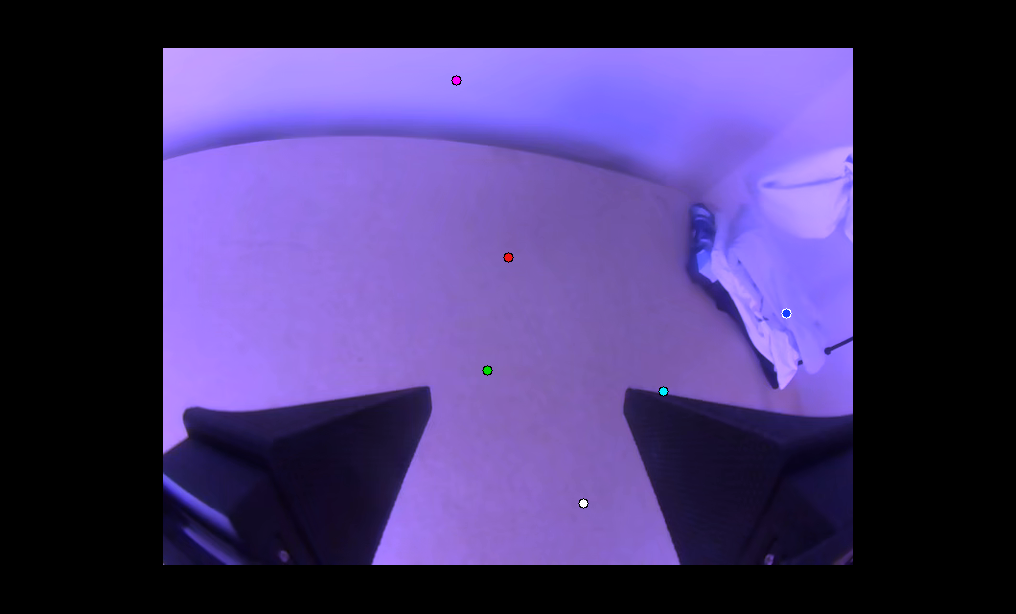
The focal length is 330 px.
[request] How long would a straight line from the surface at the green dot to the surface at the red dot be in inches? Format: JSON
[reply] {"result_in": 4.6}
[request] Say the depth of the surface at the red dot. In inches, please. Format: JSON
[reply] {"result_in": 12.7}
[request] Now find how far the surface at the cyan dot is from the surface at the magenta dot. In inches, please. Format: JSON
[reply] {"result_in": 21.0}
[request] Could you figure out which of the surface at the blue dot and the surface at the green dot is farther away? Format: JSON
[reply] {"result": "surface at the blue dot"}
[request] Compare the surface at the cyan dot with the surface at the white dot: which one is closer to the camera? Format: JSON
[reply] {"result": "surface at the white dot"}
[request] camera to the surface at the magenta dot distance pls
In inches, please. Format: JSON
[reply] {"result_in": 17.0}
